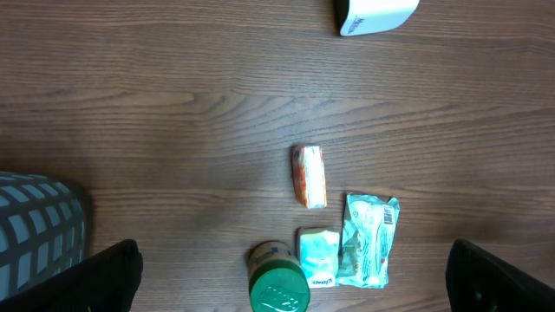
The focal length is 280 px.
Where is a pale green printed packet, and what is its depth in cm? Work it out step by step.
Pixel: (370, 213)
Edge pixels: (363, 286), (373, 196)
Size in the image = √((373 − 363)² + (286 − 196)²) = 91 px
Actual size ≈ 11.6 cm
Depth = focal length × actual size ÷ size in the image = 280 × 11.6 ÷ 91 = 35.7 cm
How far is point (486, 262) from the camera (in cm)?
7.6
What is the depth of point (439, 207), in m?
0.41
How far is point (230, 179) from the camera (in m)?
0.37
